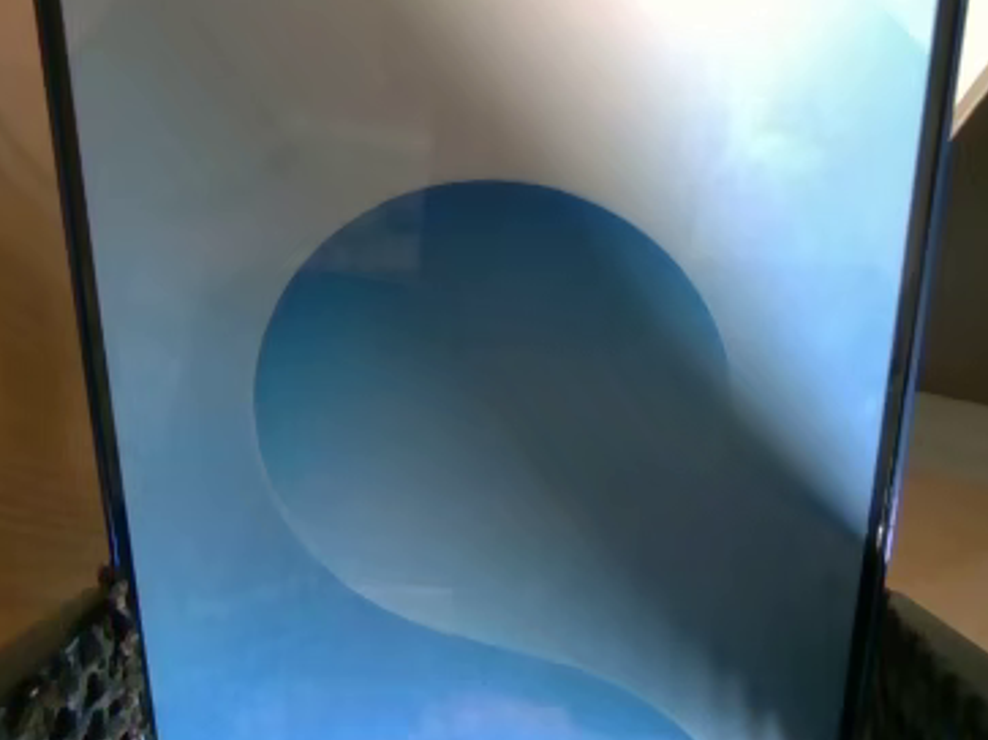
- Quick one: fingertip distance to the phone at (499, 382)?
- 3.2 cm
